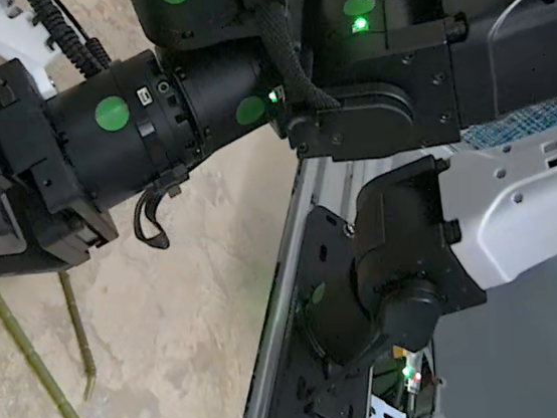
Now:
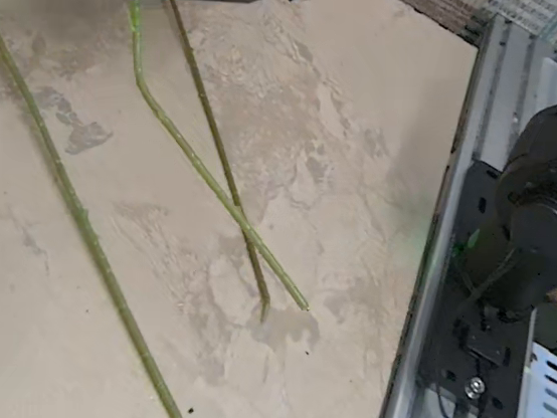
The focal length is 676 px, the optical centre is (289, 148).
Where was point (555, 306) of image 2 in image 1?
[391, 357]
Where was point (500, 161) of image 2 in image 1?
[338, 206]
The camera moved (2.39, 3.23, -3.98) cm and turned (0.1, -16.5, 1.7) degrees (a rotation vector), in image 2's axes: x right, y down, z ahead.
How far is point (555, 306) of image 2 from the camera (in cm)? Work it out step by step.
Same point in image 1: (391, 357)
Lens distortion: small, but non-square pixels can throw off triangulation
Depth by eye ≈ 50.3 cm
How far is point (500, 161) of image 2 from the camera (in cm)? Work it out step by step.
Same point in image 1: (338, 206)
Lens distortion: small
Without the rotation = (338, 206) rotated by (-0.1, 16.5, -1.7) degrees = (546, 206)
Shift in x = 546 - 500 = 46 px
Pixels from centre = 546 - 289 = 257 px
Depth = (focal length · move right - pixels from centre · move ahead) / shift = (676 · 2.39 - 257 · (-3.98)) / 46 = (1615.64 - (-1022.86)) / 46 = 2638.5 / 46 = 57.4 cm
